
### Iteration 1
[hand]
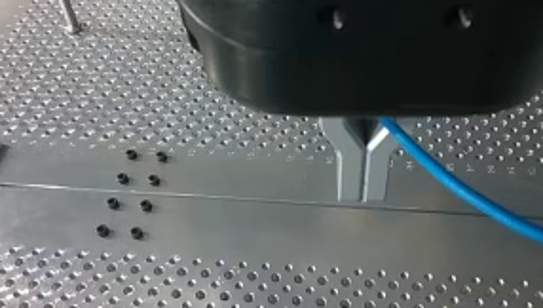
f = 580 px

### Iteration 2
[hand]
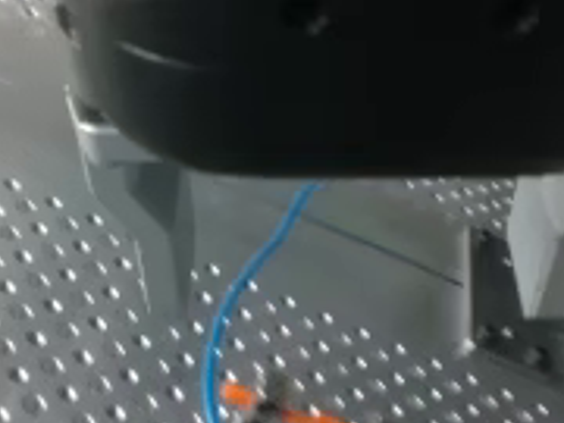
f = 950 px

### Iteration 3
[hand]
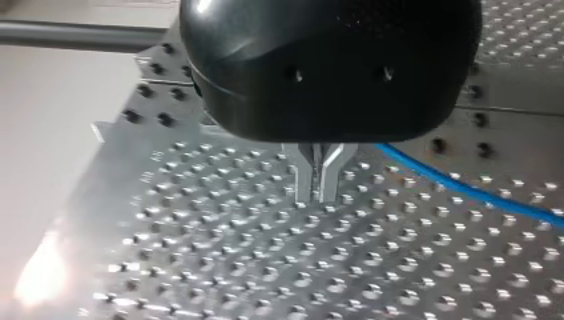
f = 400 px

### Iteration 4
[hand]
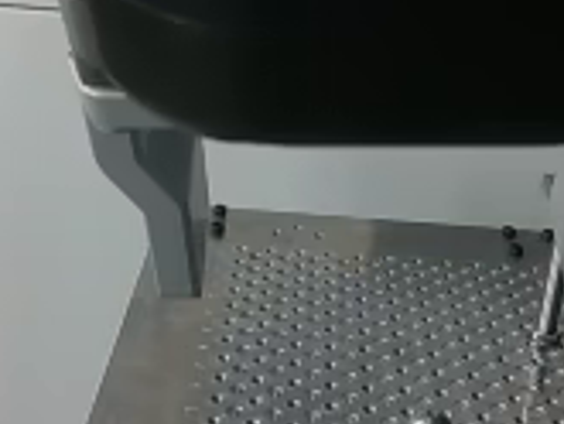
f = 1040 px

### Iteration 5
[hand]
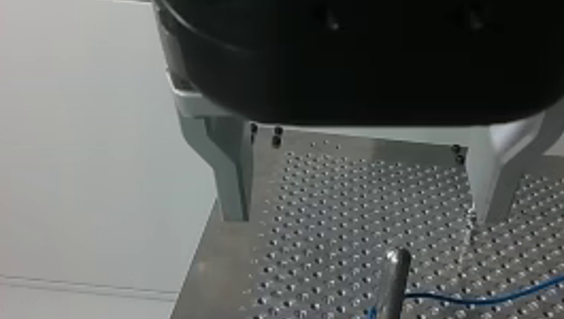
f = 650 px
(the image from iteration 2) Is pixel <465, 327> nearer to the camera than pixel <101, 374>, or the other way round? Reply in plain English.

Looking at pixel <101, 374> and pixel <465, 327>, the camera sits closer to pixel <101, 374>.

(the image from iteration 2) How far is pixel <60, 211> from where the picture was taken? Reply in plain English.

From the lens, pixel <60, 211> is about 44.4 centimeters away.

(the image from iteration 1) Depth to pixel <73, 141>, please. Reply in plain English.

The depth of pixel <73, 141> is 60.7 centimeters.

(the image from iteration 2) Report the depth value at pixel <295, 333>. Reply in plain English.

Along the camera's viewing axis, pixel <295, 333> is 44.6 centimeters out.

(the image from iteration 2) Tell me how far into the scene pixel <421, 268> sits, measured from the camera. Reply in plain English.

The distance from the camera to pixel <421, 268> is 52.6 centimeters.

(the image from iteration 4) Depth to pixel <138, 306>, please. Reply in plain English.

Pixel <138, 306> lies at roughly 62.6 centimeters from the camera.

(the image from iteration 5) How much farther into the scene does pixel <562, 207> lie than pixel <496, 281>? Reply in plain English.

Compared with pixel <496, 281>, pixel <562, 207> is farther from the lens by 12.2 centimeters.

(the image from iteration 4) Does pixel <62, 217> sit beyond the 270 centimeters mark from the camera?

no

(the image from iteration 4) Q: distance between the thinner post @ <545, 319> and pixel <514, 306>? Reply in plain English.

The distance separating the thinner post @ <545, 319> and pixel <514, 306> is roughly 4.3 centimeters.

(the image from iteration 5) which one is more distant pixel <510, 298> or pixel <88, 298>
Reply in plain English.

Seen from the camera, of pixel <510, 298> and pixel <88, 298> the further one is pixel <88, 298>.

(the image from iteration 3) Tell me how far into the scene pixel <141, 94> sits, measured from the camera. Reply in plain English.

Pixel <141, 94> appears at a camera distance of 34.7 centimeters.

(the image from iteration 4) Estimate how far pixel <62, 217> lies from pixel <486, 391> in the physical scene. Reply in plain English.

Pixel <62, 217> lies at a distance from pixel <486, 391> of about 80.4 centimeters.

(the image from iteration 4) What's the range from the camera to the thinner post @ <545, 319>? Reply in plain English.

The scene depth at the thinner post @ <545, 319> is 61.6 centimeters.

